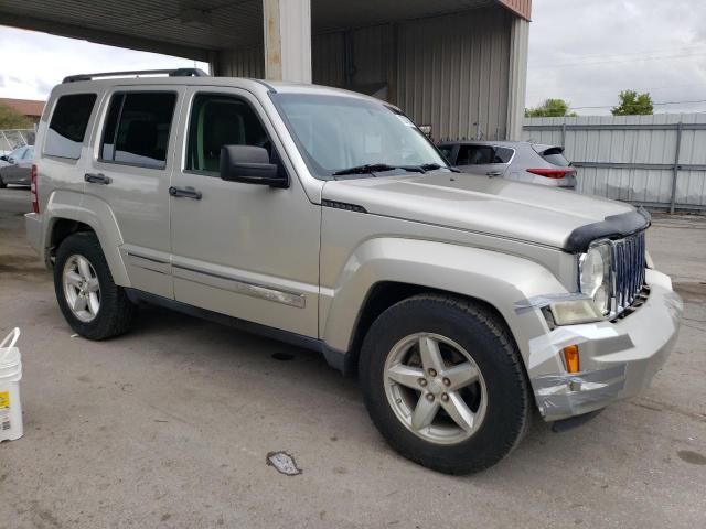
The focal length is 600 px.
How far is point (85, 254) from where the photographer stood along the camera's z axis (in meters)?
4.71

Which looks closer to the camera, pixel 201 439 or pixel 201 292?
pixel 201 439

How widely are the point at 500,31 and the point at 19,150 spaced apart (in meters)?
15.9

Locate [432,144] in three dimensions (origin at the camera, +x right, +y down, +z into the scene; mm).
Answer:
(613, -917, 4586)

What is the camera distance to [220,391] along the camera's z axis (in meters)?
3.97

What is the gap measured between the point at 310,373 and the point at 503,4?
1102cm

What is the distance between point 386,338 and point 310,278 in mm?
615

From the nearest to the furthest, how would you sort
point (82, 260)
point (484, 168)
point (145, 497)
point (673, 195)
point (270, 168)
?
point (145, 497) → point (270, 168) → point (82, 260) → point (484, 168) → point (673, 195)

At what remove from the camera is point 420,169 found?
13.0 ft

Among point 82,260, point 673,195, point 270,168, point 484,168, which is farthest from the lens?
point 673,195

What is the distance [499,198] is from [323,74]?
15351mm

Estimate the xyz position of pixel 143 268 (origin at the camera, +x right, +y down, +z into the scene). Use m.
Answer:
(-1.50, 0.03, 4.30)

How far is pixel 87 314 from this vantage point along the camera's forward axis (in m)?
4.90

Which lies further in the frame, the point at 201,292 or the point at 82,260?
the point at 82,260

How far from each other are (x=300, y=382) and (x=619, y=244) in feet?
7.41

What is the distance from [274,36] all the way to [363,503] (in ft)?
19.6

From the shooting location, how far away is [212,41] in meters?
17.7

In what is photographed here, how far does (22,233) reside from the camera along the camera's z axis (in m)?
10.7

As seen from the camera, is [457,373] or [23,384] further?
[23,384]

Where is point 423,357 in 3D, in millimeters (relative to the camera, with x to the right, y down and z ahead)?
(344, 457, 2936)

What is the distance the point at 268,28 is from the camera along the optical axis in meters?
7.26

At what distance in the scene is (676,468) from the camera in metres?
3.11

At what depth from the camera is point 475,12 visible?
14117 mm
